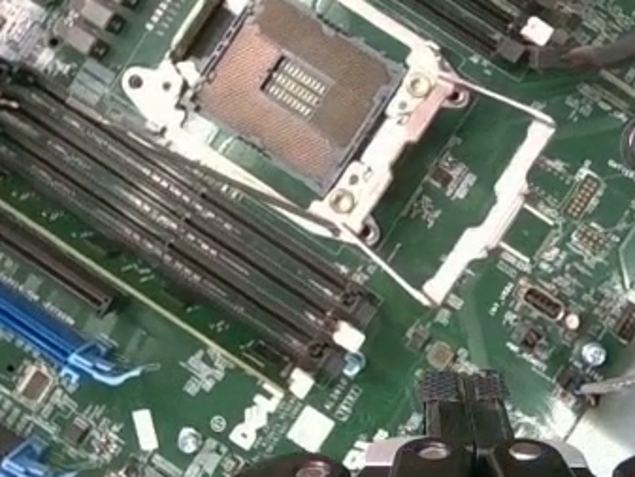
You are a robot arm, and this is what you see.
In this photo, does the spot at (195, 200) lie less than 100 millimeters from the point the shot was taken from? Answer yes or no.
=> No.
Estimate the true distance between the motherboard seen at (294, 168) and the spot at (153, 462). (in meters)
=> 0.112
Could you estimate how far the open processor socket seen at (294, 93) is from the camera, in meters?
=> 0.253
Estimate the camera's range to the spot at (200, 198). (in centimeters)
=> 25.7
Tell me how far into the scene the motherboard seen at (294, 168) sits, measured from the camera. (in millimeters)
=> 254
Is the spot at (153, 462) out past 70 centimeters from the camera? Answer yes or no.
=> No.
